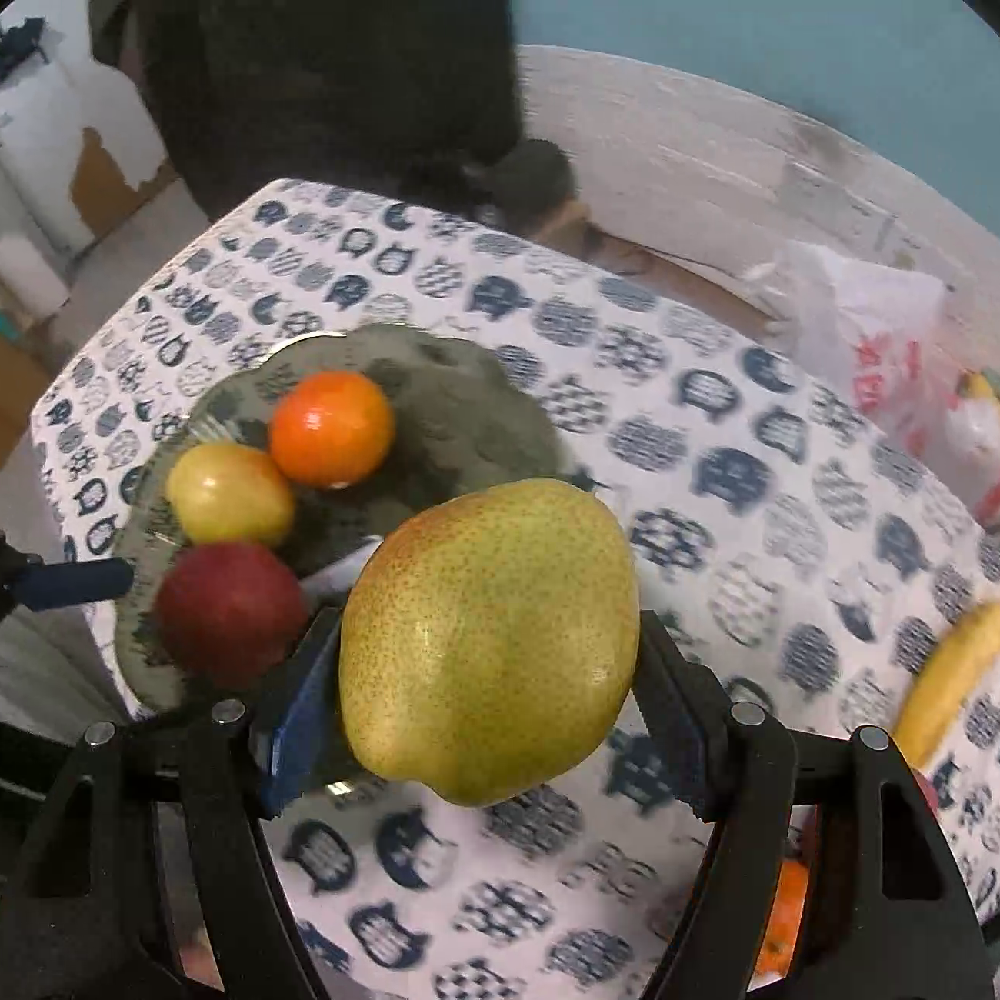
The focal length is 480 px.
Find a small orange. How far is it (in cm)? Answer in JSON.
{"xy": [334, 428], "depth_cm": 22.7}
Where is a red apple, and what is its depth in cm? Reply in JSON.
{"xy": [231, 605], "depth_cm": 17.6}
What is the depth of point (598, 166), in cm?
70.3
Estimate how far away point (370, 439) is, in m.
0.237
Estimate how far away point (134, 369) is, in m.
0.342
